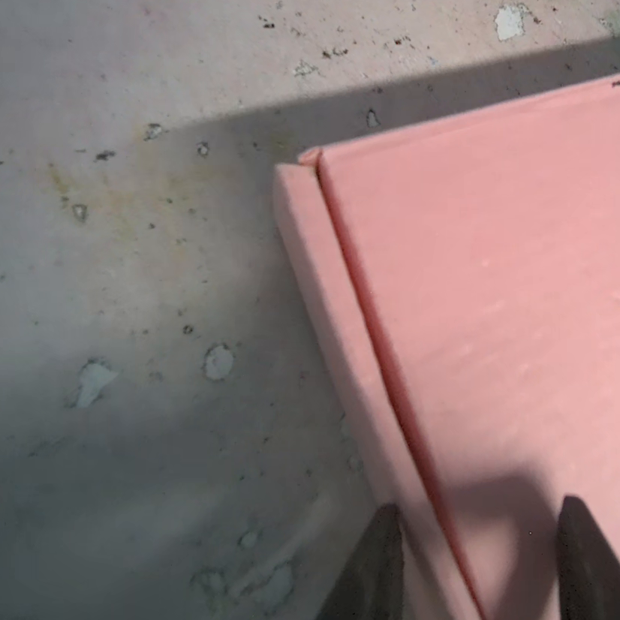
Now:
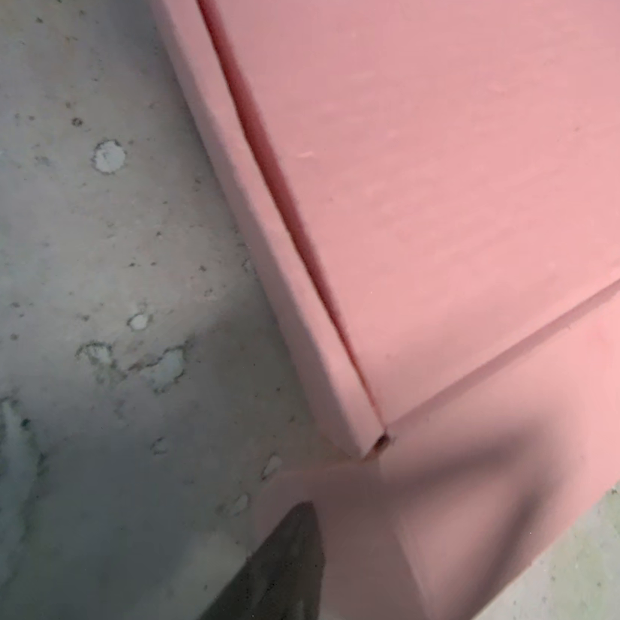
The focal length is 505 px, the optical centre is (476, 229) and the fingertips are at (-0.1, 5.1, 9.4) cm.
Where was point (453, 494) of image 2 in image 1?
out of view
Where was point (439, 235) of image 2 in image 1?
[569, 474]
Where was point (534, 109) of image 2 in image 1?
out of view
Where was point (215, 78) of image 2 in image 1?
[361, 340]
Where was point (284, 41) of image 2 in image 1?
[422, 282]
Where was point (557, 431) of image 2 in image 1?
out of view
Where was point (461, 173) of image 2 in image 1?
[587, 396]
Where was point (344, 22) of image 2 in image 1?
[469, 247]
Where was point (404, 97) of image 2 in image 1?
[529, 319]
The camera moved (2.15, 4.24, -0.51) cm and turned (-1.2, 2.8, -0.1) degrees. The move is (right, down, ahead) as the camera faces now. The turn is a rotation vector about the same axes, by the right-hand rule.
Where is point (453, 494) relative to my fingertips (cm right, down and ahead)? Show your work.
In image 1: out of view, so can't triangulate
Estimated depth ≈ 9.9 cm
Right of the camera ≈ -0.4 cm
Down from the camera ≈ 4.8 cm
From the fingertips = (right, down, depth) - fingertips = (-0.4, 4.8, 9.9) - (-0.1, 5.1, 9.4) = (-0.3, -0.3, 0.5) cm
Would closing now pinch that exact spot? maybe
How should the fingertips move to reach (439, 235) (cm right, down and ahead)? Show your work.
In image 1: (569, 474)
Lens distortion: small
Without the rotation = (569, 474) rotated by (1.2, -2.8, 0.1) degrees = (542, 459)
Disparity in y = 459 - 235 = 224 px
Pixels from centre = 459 - 229 = 230 px
Depth = (focal length × move down - pixels from centre × move ahead) / disparity = (505 × 4.24 - 230 × (-0.51)) / 224 = (2141.2 - (-117.3)) / 224 = 2258.5 / 224 = 10.1 cm
Right of the camera = (x - centre x) × depth / focal length = (439 - 476) × 10.1 / 505 = -0.7 cm
Down from the camera = (y - centre y) × depth / focal length = (235 - 229) × 10.1 / 505 = 0.1 cm
From the fingertips = (right, down, depth) - fingertips = (-0.7, 0.1, 10.1) - (-0.1, 5.1, 9.4) = (-0.6, -5.0, 0.7) cm
Would closing now pinch that exact spot? no
